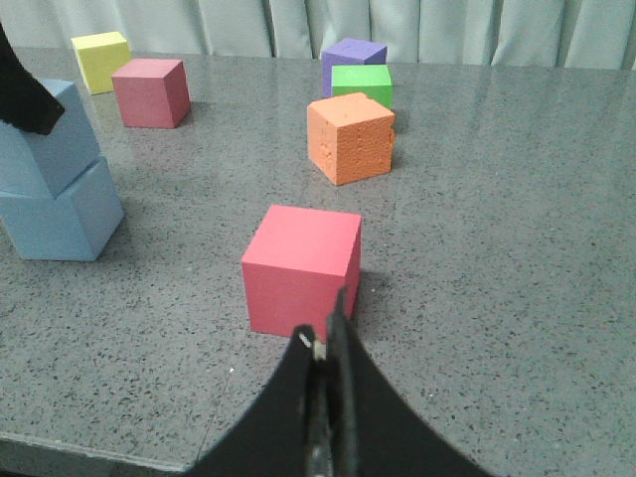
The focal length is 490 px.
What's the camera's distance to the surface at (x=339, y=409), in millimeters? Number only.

84

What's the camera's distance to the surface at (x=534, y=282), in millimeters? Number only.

347

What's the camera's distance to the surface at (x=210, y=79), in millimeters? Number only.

696

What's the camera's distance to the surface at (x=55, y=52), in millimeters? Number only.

812

